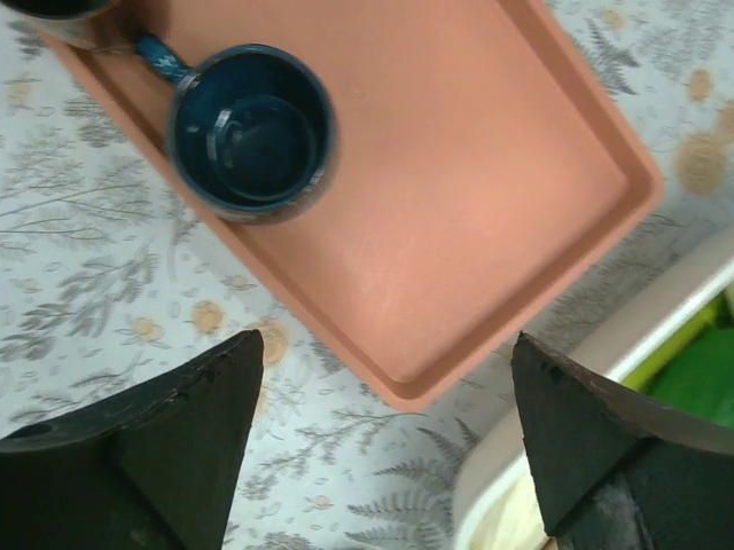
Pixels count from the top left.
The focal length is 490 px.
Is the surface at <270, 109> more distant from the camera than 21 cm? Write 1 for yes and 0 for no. 1
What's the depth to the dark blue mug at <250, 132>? 28.9 cm
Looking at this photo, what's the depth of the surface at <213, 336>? 31.6 cm
